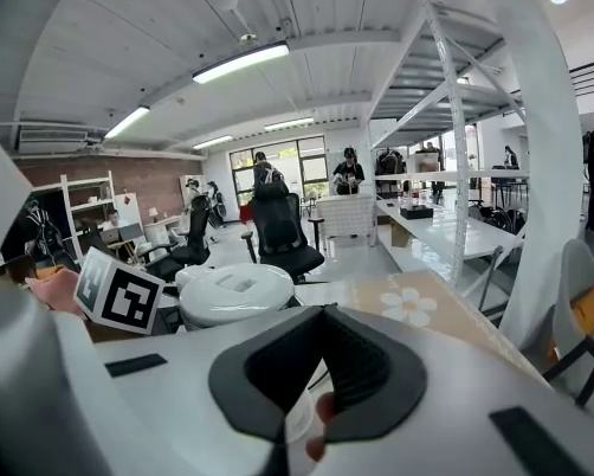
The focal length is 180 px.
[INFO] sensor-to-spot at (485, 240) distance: 72 cm.
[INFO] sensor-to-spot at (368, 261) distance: 216 cm.
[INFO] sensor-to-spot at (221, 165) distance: 477 cm.
